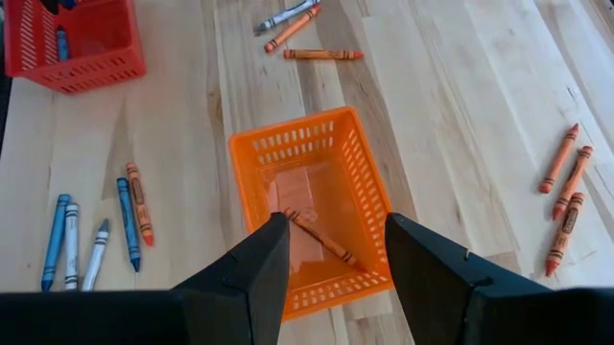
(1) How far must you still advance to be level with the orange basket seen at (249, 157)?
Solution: 0.178 m
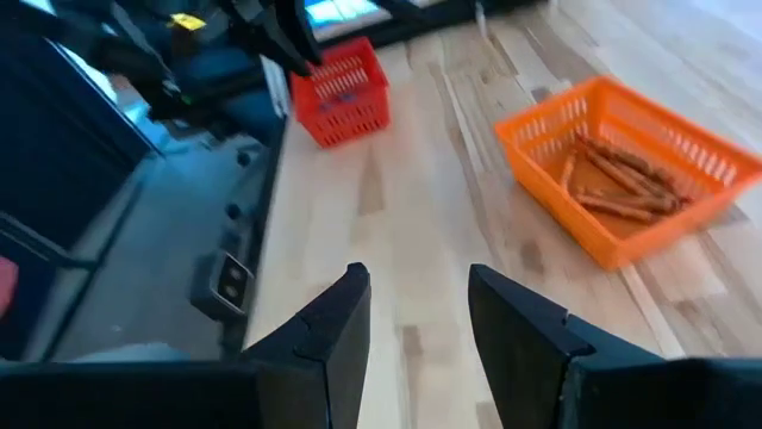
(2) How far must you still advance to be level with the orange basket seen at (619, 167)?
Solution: 0.224 m
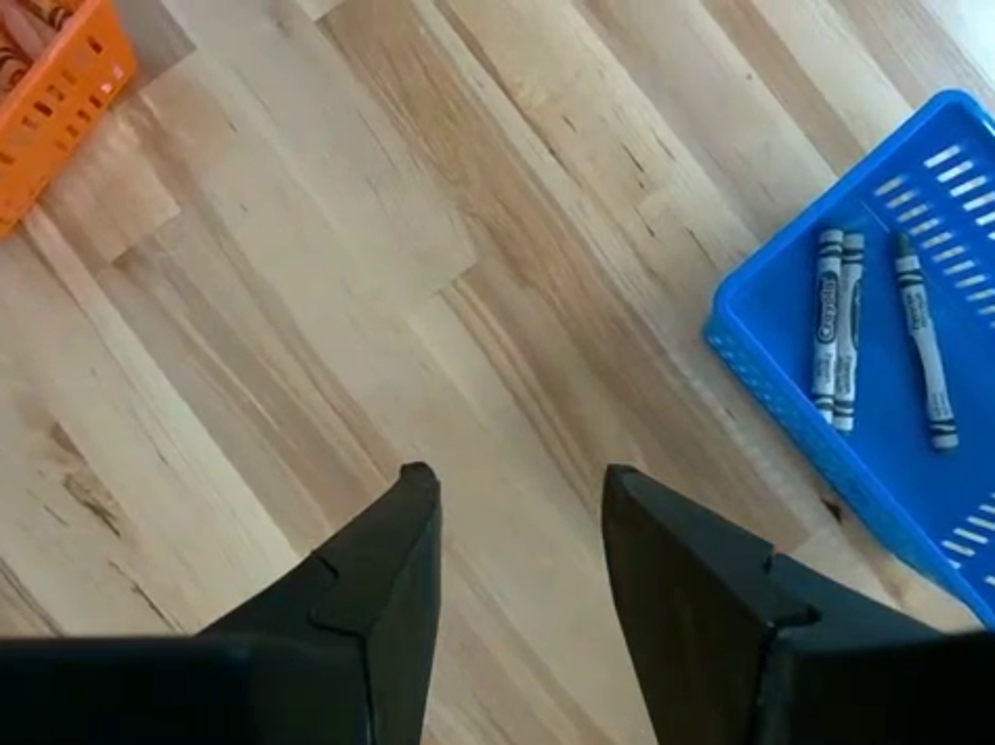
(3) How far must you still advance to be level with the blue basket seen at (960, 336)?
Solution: 0.167 m
